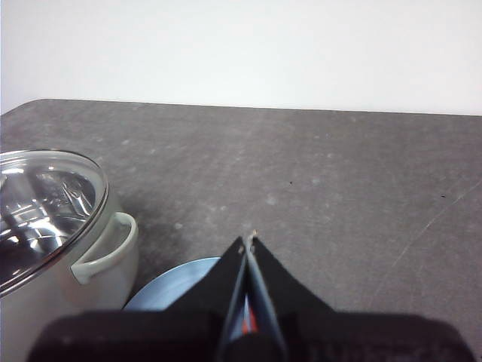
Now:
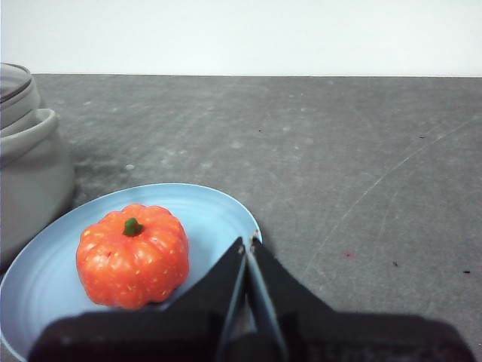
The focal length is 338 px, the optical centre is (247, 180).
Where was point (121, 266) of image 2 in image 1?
out of view
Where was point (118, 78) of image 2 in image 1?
[148, 108]
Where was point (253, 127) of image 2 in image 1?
[284, 177]
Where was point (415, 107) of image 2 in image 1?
[436, 156]
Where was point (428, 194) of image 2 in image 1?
[449, 268]
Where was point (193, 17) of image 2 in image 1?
[220, 54]
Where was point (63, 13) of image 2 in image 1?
[94, 46]
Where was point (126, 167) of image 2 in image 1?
[175, 226]
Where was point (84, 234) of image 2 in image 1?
hidden
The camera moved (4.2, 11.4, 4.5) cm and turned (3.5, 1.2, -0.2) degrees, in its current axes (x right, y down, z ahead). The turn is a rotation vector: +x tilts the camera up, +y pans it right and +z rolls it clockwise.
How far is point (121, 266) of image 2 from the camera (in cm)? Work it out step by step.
Same point in image 1: out of view, so can't triangulate
Depth: about 22.4 cm
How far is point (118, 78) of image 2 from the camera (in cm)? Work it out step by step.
Same point in image 1: (148, 108)
Lens distortion: small
With the camera's turn undone = (148, 108) rotated by (-3.5, -1.2, 0.2) degrees = (142, 129)
Disparity in y = 129 - 78 = 51 px
Pixels from centre = 129 - 180 = -51 px
Depth = (focal length * move down - pixels from centre * move ahead) / disparity = (338 * 11.4 - (-51) * 4.5) / 51 = (3853.2 - (-229.5)) / 51 = 4082.7 / 51 = 80.1 cm
